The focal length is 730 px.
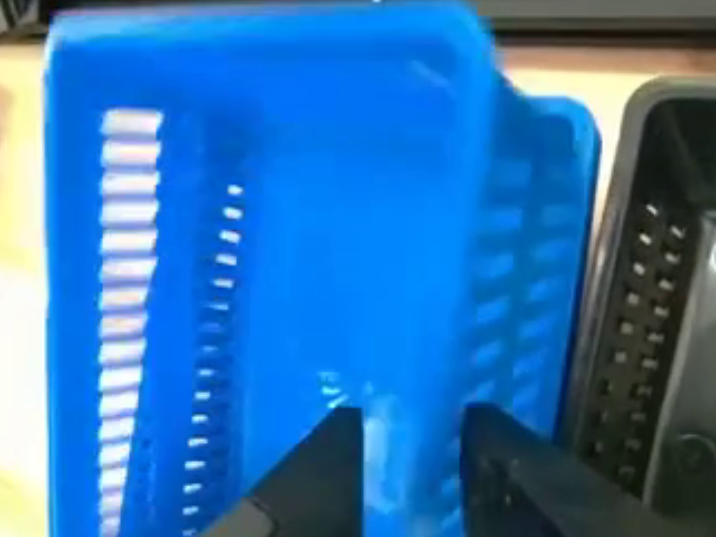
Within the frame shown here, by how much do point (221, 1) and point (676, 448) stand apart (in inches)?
9.12

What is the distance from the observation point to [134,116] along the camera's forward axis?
0.17m

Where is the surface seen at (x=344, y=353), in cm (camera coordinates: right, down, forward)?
(-0.4, 2.2, 19.0)

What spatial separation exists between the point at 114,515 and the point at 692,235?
174mm

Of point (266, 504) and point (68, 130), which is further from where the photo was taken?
point (68, 130)

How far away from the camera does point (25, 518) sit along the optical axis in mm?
309

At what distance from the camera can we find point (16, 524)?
31.2 centimetres

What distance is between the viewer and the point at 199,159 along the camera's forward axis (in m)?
0.19

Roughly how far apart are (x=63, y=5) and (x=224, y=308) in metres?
0.21

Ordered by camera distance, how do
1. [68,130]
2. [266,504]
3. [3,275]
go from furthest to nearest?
[3,275], [68,130], [266,504]

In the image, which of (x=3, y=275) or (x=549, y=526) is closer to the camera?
(x=549, y=526)

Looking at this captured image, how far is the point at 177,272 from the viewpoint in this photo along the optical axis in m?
0.19

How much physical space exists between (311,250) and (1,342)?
0.702 feet

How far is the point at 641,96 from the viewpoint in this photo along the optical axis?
171 millimetres

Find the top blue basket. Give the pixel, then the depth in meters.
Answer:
[257,243], 0.200 meters

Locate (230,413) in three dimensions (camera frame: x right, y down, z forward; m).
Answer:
(-0.037, 0.042, 0.207)

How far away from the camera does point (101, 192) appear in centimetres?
17.0

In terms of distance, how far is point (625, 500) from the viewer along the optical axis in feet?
0.24
